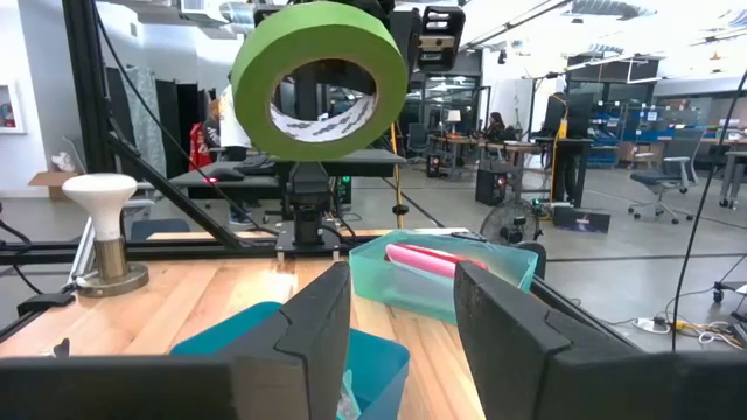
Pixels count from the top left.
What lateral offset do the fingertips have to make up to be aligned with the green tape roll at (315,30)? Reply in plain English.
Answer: The left-right offset of the green tape roll at (315,30) with respect to the end effector is 4.3 cm left.
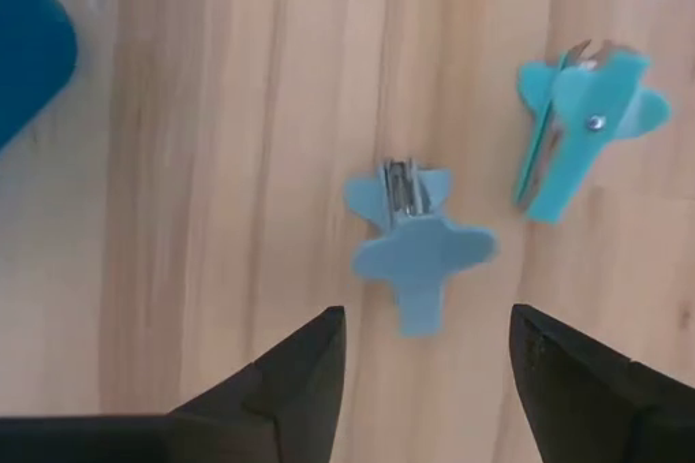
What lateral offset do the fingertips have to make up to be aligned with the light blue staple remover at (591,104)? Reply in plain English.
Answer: The left-right offset of the light blue staple remover at (591,104) with respect to the end effector is 4.4 cm right.
